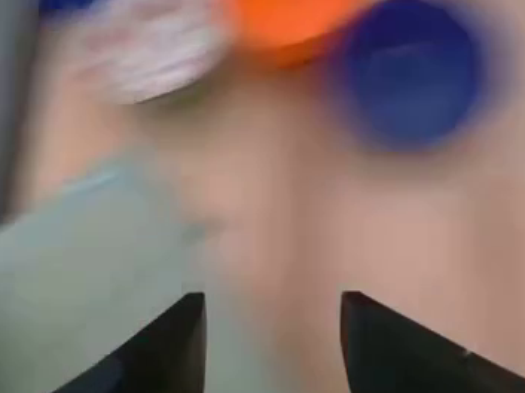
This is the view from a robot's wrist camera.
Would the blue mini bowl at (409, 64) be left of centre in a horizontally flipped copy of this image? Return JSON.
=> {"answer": "yes"}
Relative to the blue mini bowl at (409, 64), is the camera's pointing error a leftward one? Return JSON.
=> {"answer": "yes"}
